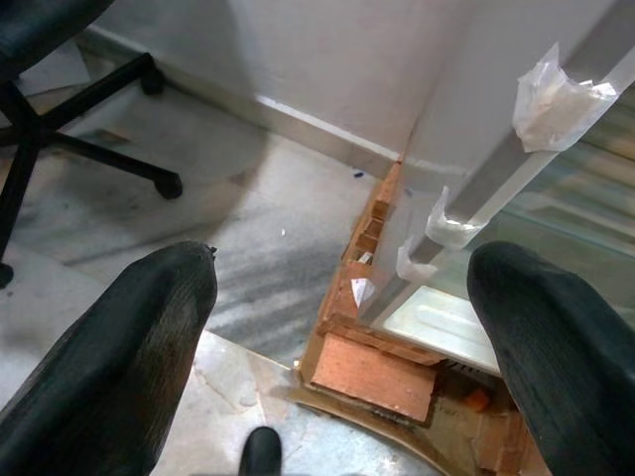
### Where along the depth axis is pixel column 509, row 443, counting from the camera? (in cm) Return JSON.
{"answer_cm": 61.8}

### How far is pixel column 300, row 39 away from pixel column 475, row 459? (in cm) Return JSON.
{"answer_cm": 79.1}

### Need depth of pixel column 300, row 39 from the camera. (in cm) Return JSON.
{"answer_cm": 72.8}

### Depth to pixel column 328, row 163, please. (in cm) Return JSON.
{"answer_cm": 92.6}

### Range to pixel column 277, row 299? (in cm) Return JSON.
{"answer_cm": 78.4}

### Which is nearer in depth, pixel column 152, row 442 or pixel column 475, row 459? Return JSON.
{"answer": "pixel column 152, row 442"}

